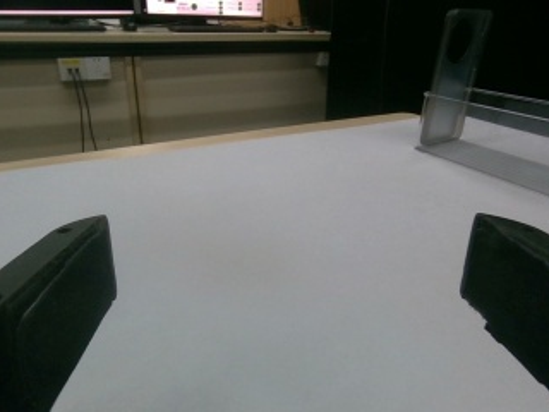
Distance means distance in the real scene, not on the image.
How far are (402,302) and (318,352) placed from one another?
0.232ft

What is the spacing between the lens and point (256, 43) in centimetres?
128.2

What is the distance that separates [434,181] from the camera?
41.5 centimetres

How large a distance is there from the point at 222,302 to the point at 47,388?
167 millimetres

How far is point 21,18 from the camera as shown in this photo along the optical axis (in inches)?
55.53

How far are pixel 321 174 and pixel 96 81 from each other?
1.232m

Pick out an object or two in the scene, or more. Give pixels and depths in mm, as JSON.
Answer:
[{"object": "tray", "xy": [520, 162], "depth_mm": 474}]

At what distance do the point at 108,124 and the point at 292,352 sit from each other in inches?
56.73

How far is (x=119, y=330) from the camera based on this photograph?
0.201 metres

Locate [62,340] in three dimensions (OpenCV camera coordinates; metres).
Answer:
(-0.040, 0.025, 0.067)

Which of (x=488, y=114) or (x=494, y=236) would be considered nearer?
(x=494, y=236)

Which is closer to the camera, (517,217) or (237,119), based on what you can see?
(517,217)

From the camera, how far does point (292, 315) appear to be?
222 mm

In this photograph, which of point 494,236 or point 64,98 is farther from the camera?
point 64,98

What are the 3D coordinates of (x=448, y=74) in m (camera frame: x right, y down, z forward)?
(0.213, -0.161, 0.470)

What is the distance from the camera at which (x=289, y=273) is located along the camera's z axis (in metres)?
0.257

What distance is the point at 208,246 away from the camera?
279mm

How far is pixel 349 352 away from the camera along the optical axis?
0.200 meters
